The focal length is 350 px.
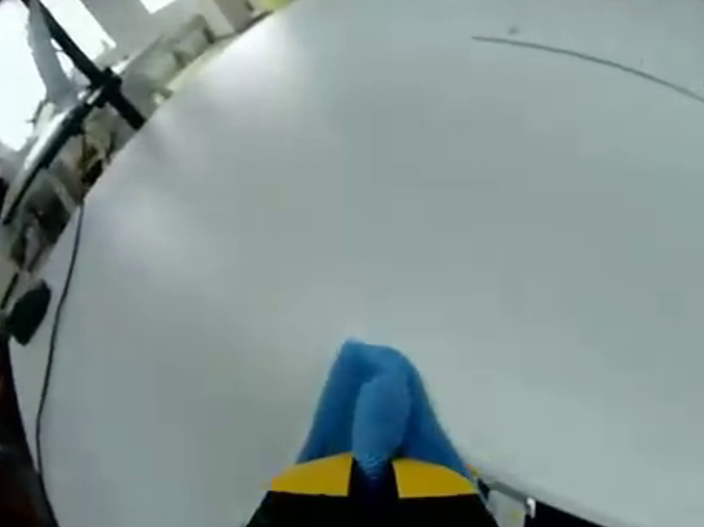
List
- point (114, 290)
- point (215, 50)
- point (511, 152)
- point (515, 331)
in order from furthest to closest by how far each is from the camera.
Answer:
1. point (215, 50)
2. point (114, 290)
3. point (511, 152)
4. point (515, 331)

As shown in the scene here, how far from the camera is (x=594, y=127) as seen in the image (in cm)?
17.7

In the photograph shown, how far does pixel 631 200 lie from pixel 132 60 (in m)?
2.45

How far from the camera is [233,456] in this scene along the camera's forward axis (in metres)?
0.15

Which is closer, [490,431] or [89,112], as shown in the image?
[490,431]

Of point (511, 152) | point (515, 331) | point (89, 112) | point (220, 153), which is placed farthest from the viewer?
point (89, 112)

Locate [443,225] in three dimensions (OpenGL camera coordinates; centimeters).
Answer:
(4.7, 2.0, -17.5)

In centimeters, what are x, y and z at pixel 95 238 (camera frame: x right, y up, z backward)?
(-29.3, 3.7, -32.5)

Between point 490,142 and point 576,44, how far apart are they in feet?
0.62

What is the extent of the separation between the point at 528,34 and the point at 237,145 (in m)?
0.30

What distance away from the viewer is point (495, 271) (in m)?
0.15

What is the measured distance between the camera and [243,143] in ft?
0.94

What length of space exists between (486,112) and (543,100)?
1.79 inches

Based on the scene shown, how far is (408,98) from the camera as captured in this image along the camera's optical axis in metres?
0.24

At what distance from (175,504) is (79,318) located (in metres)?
0.22

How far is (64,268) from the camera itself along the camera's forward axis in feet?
1.10

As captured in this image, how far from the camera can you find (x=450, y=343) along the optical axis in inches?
5.63

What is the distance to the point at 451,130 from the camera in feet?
0.69

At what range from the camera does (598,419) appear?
0.340ft

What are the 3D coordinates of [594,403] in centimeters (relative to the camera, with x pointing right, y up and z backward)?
(9.8, -5.3, -10.8)

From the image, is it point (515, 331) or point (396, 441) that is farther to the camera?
point (515, 331)

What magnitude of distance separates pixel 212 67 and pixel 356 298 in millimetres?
523

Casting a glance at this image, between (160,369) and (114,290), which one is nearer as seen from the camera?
(160,369)
